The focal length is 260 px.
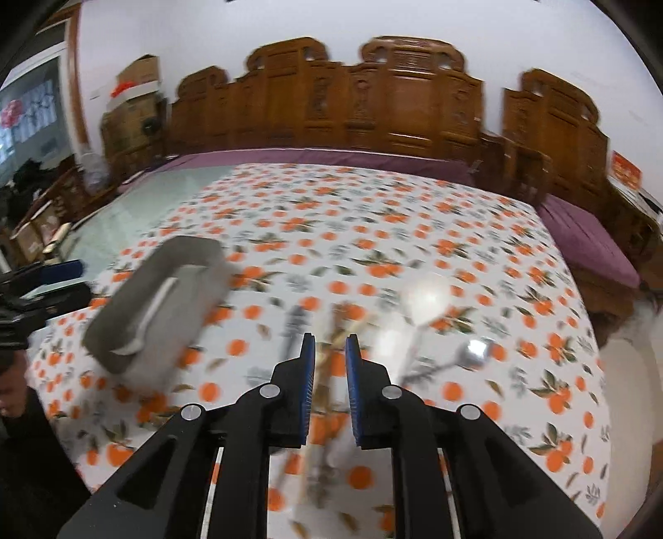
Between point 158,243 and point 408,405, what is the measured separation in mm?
508

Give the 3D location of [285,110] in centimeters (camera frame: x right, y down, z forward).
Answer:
(-24.8, -93.8, 117.7)

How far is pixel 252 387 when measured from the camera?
0.712ft

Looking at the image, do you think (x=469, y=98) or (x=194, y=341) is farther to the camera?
(x=469, y=98)

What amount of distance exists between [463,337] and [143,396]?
34.6 cm

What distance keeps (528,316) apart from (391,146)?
108.8 centimetres

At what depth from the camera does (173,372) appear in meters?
0.223

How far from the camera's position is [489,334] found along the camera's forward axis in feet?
0.798

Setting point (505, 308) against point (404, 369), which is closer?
point (404, 369)

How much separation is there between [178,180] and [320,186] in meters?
0.532

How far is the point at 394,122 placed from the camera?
103.1 centimetres

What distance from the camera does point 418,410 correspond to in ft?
0.218

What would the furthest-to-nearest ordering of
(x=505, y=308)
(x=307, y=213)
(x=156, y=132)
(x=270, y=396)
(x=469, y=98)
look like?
(x=156, y=132)
(x=469, y=98)
(x=307, y=213)
(x=505, y=308)
(x=270, y=396)

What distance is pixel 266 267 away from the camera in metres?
0.341

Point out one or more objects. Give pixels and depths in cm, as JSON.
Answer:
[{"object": "chopsticks", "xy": [336, 328], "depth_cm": 26.5}]

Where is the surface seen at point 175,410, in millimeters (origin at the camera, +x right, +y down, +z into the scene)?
(-151, 128, 193)

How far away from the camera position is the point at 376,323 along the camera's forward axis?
0.873ft

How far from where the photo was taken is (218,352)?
245mm
